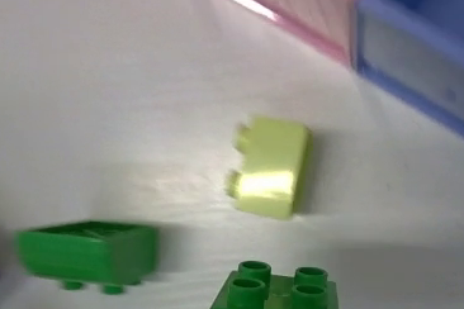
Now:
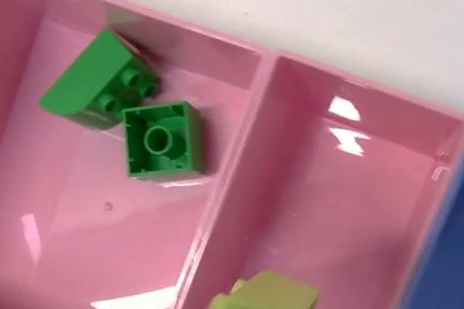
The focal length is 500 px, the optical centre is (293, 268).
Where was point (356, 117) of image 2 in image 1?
out of view
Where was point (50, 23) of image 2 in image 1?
out of view
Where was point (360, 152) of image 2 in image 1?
out of view
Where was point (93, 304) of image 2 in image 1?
out of view
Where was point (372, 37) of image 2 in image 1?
out of view
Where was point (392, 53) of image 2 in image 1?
out of view
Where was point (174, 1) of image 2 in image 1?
out of view
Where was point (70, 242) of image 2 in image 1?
out of view
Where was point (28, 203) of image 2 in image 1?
out of view
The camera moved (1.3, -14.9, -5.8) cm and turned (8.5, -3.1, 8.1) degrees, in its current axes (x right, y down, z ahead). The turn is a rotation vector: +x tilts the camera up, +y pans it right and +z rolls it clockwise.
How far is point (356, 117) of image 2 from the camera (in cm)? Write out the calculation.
In image 1: out of view, so can't triangulate
Depth by eye: about 21.7 cm
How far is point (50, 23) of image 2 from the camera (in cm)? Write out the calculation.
In image 1: out of view, so can't triangulate
Depth by eye: about 25.6 cm
